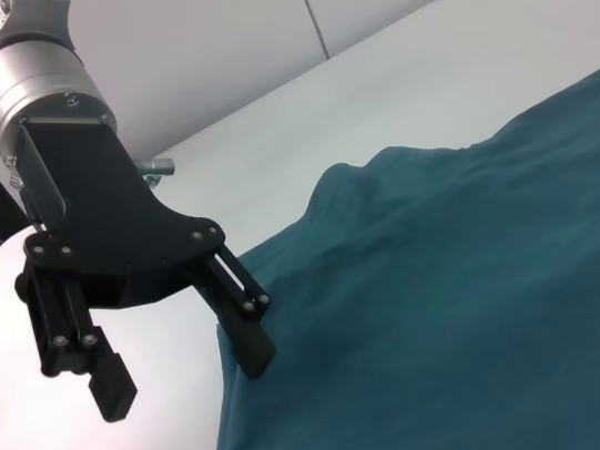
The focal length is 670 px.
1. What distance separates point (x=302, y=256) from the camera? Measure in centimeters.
47.5 centimeters
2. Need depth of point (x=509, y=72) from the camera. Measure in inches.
23.3 inches
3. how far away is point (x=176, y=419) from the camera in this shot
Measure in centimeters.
41.4 centimeters
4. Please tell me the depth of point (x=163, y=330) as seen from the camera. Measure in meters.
0.493 meters
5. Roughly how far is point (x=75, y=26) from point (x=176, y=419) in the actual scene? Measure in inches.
18.1 inches
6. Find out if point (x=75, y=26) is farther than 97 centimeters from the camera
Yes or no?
no
